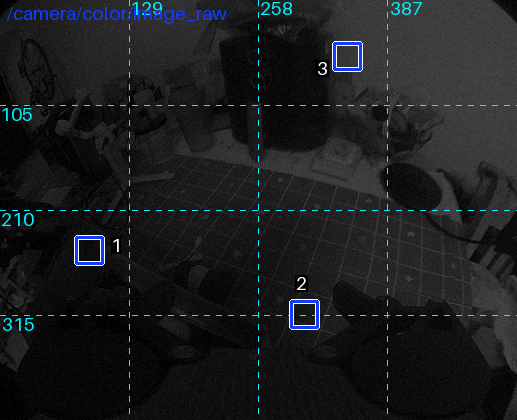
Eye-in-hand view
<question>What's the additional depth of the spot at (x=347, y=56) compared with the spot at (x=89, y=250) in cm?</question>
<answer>I'd say 31.9 centimeters.</answer>
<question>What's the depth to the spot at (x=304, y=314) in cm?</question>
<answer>Around 32.7 centimeters.</answer>
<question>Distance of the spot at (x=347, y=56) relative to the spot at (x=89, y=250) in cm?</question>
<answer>About 81.9 centimeters apart.</answer>
